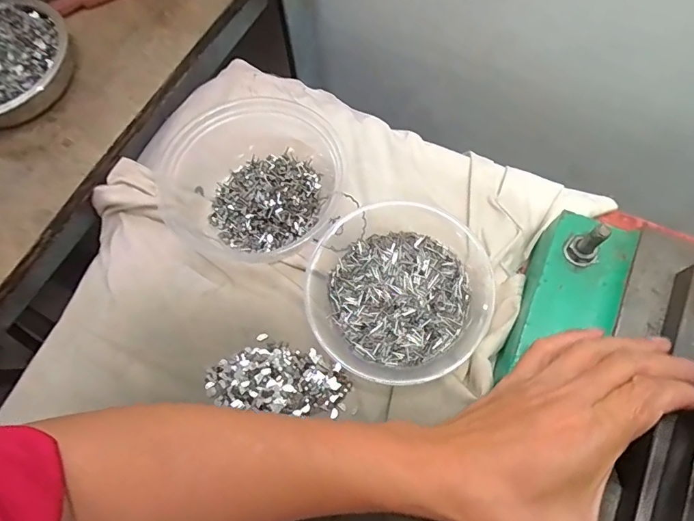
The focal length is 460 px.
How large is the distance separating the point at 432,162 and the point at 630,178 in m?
0.284

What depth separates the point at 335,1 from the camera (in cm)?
52.5

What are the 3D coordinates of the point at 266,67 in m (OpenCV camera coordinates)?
(-0.097, -0.234, 0.553)

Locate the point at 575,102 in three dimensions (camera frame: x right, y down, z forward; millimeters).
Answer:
(235, -162, 469)

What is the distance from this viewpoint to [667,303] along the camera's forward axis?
273 millimetres

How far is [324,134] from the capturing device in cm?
35.0

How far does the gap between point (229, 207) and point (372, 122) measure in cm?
14.5

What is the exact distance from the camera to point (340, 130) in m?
0.395

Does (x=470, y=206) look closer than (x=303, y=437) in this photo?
No

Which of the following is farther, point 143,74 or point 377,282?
point 143,74

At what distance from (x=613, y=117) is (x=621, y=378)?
1.132 feet

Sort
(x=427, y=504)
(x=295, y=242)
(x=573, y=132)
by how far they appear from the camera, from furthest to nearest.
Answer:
(x=573, y=132) > (x=295, y=242) > (x=427, y=504)

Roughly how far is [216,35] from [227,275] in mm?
229

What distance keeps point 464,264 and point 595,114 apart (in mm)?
278

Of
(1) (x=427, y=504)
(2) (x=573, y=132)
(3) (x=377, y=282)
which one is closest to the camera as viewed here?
(1) (x=427, y=504)

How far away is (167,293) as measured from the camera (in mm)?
348

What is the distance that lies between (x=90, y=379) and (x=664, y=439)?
363 mm

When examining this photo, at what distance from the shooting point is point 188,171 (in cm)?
36.1

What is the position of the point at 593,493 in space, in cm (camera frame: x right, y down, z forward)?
(10.6, 10.0, 19.6)

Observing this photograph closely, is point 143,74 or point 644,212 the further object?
point 644,212

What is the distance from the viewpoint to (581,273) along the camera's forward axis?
0.294 metres

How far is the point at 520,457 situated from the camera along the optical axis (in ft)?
0.660

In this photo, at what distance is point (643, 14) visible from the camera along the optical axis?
0.362m
